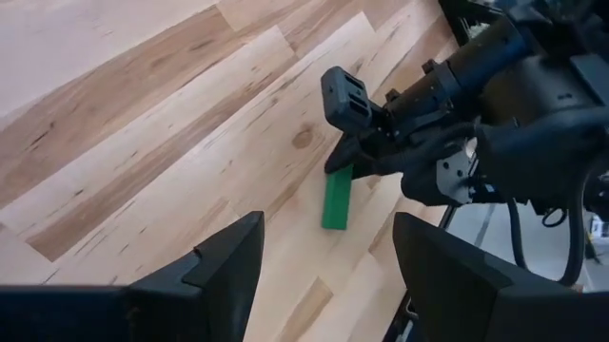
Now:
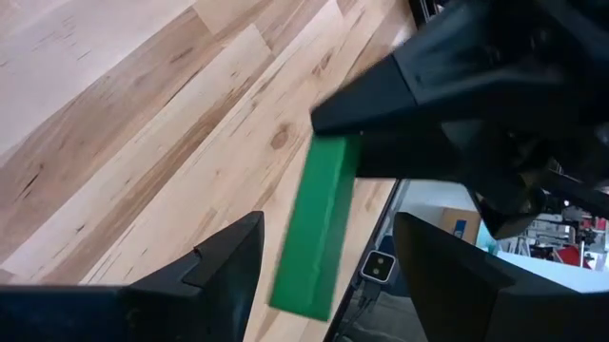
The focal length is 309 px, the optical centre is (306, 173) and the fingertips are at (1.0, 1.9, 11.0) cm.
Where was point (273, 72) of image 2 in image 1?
[297, 72]
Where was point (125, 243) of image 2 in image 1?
[122, 217]
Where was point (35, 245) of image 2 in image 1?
[31, 200]
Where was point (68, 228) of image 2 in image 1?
[67, 190]
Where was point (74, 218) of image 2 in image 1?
[75, 181]
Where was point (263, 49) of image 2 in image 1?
[286, 50]
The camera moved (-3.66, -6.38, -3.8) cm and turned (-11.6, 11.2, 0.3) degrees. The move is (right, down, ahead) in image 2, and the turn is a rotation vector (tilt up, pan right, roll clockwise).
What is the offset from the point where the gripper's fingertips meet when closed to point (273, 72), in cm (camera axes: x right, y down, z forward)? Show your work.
Match in image 1: (297, 72)
Lens distortion: small
With the camera's turn undone = (297, 72) rotated by (11.6, -11.2, -0.3) degrees = (231, -7)
Disparity in y = -7 − 72 = -79 px
Pixels from centre = -7 − 173 = -180 px
Depth = (focal length × move down − pixels from centre × move ahead) / disparity = (309 × (-6.38) − (-180) × (-3.8)) / (-79) = (-1971.42 − 684) / (-79) = -2655.42 / (-79) = 33.6 cm
Right of the camera = (x − centre x) × depth / focal length = (273 − 306) × 33.6 / 309 = -3.6 cm
Down from the camera = (y − centre y) × depth / focal length = (72 − 173) × 33.6 / 309 = -11.0 cm
From the fingertips = (right, down, depth) − fingertips = (-3.6, -11.0, 33.6) − (1.0, 1.9, 11.0) = (-4.6, -12.9, 22.6) cm
Between the fingers? no
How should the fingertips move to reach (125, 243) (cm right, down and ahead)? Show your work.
Match in image 1: (122, 217)
Lens distortion: small
With the camera's turn undone = (122, 217) rotated by (11.6, -11.2, -0.3) degrees = (31, 157)
Disparity in x = 31 − 125 = -94 px
Pixels from centre = 31 − 306 = -275 px
Depth = (focal length × move right − pixels from centre × move ahead) / disparity = (309 × (-3.66) − (-275) × (-3.8)) / (-94) = (-1130.94 − 1045) / (-94) = -2175.94 / (-94) = 23.1 cm
Right of the camera ≈ -13.7 cm
Down from the camera ≈ 5.3 cm
From the fingertips = (right, down, depth) − fingertips = (-13.7, 5.3, 23.1) − (1.0, 1.9, 11.0) = (-14.7, 3.4, 12.1) cm
Between the fingers? no
